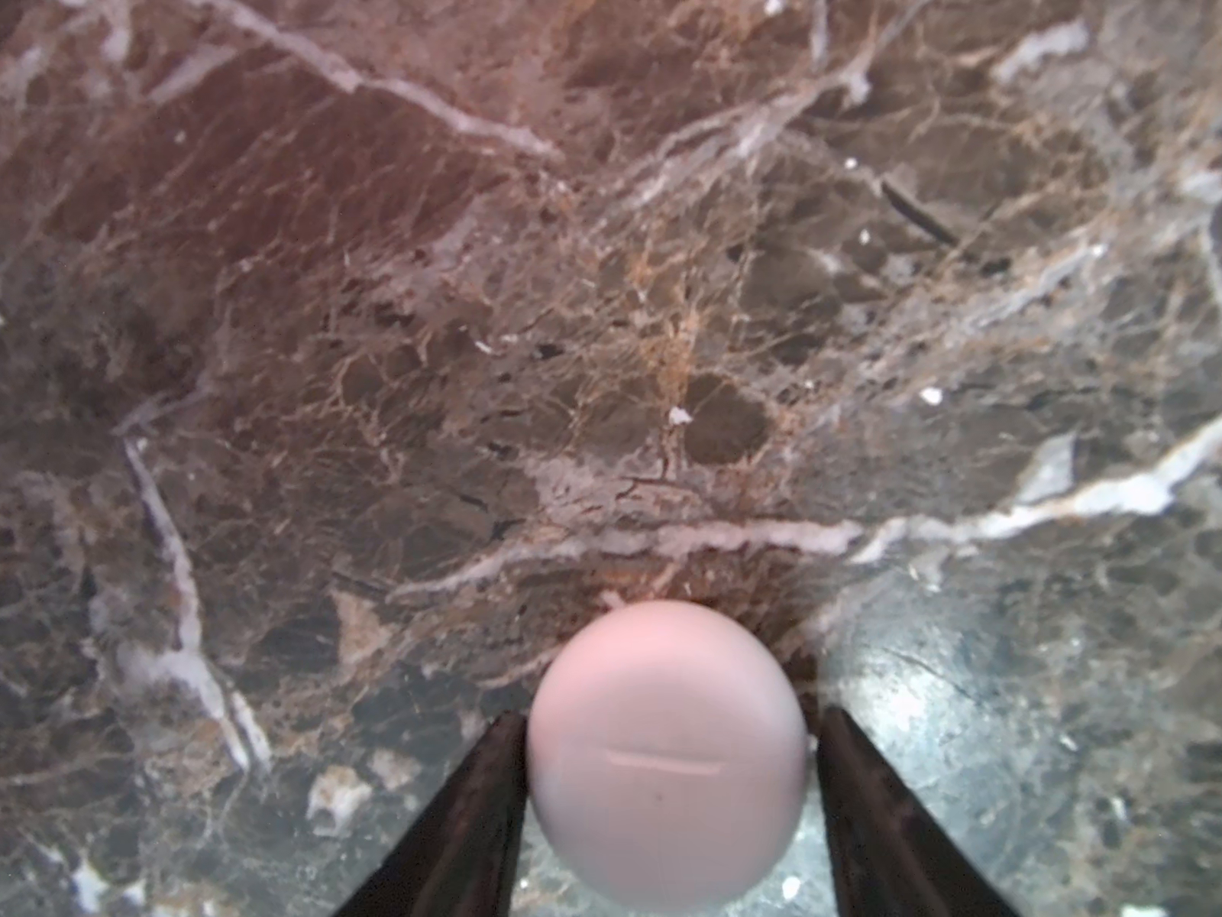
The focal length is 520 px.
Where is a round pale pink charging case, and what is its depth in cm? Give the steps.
Pixel: (669, 743)
Opposite edges: (527, 751), (805, 761)
Size in the image = √((805 − 527)² + (761 − 751)²) = 278 px
Real size ≈ 4.6 cm
Depth = focal length × real size / size in the image = 520 × 4.6 / 278 = 8.6 cm
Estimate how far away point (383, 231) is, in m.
0.10
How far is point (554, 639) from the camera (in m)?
0.10
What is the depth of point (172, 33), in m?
0.10
